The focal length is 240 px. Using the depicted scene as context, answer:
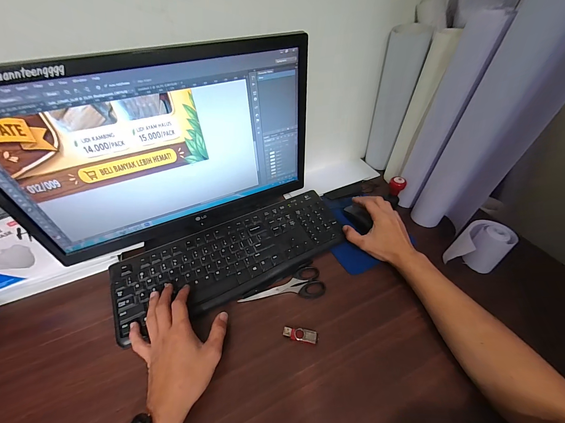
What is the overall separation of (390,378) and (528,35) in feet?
1.606

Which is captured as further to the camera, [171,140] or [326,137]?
[326,137]

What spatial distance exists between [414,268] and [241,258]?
30.9cm

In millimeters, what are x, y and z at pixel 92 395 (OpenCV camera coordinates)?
(-262, 255, 337)

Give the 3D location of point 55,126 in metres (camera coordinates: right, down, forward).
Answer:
(-0.265, -0.099, 0.285)

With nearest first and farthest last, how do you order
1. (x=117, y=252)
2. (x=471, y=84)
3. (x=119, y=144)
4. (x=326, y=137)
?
(x=119, y=144) < (x=471, y=84) < (x=117, y=252) < (x=326, y=137)

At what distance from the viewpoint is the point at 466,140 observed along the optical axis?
16.90 inches

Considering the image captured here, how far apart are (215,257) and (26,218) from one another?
0.881 feet

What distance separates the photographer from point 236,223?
516 mm

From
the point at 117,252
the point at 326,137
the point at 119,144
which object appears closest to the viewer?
the point at 119,144

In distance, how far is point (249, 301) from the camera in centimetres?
42.4

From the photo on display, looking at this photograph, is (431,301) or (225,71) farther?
(431,301)

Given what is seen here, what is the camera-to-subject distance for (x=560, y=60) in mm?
313

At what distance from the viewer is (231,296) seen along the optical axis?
1.403ft

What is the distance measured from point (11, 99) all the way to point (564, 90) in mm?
654

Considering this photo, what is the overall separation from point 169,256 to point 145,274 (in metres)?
0.048

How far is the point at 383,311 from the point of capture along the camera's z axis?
16.36 inches

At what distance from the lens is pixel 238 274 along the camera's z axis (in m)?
0.447

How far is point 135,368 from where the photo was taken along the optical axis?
358 mm

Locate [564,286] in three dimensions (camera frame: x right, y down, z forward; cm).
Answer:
(59.1, 15.7, 51.1)

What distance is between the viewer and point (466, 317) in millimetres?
354

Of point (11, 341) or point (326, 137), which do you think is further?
point (326, 137)

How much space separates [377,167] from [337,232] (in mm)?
306
